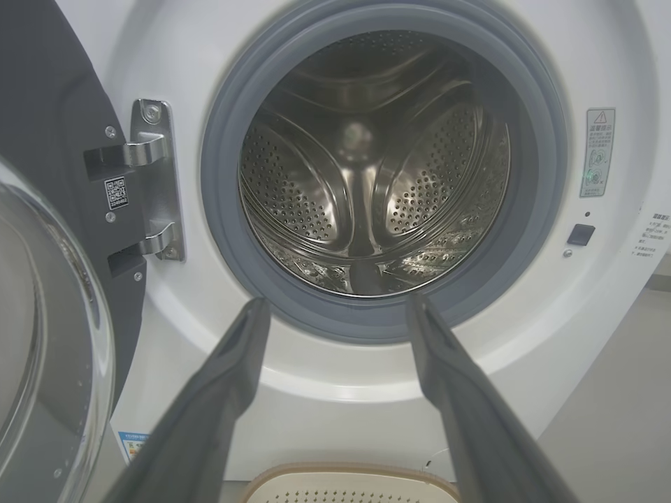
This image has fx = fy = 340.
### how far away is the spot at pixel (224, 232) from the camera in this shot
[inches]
12.9in

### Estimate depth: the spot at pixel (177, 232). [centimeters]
32.1cm

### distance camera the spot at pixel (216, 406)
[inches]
2.8in

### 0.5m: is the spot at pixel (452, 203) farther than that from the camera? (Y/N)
Y

